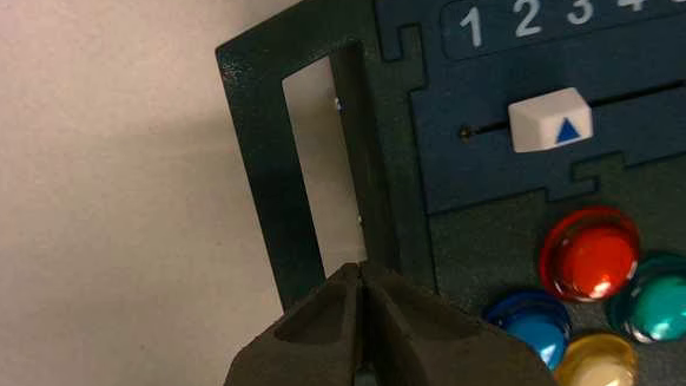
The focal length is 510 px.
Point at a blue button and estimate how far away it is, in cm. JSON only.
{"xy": [527, 314], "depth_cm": 15.6}
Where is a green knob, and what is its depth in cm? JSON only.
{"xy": [655, 309], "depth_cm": 15.9}
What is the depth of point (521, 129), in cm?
13.5
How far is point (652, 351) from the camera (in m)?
0.18
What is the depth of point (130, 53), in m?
0.17
